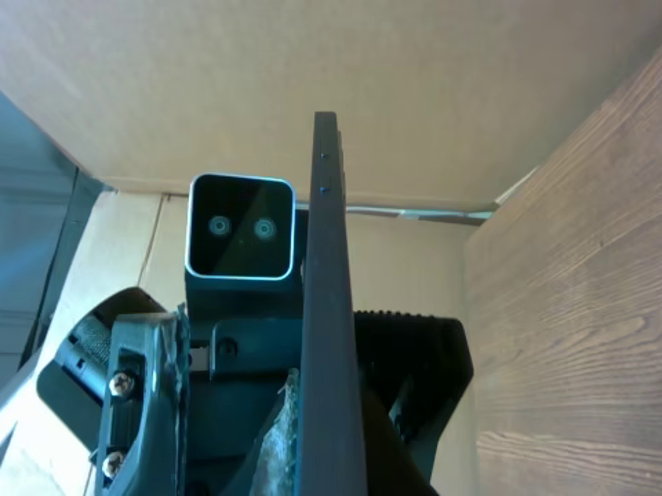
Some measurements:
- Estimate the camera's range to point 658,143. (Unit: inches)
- 16.6 inches.
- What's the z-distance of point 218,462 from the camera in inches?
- 6.1 inches.
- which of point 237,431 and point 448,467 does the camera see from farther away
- Point 448,467.
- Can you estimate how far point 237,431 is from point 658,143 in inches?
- 18.5 inches.
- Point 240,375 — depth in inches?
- 6.4 inches.
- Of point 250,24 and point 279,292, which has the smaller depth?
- Point 279,292.
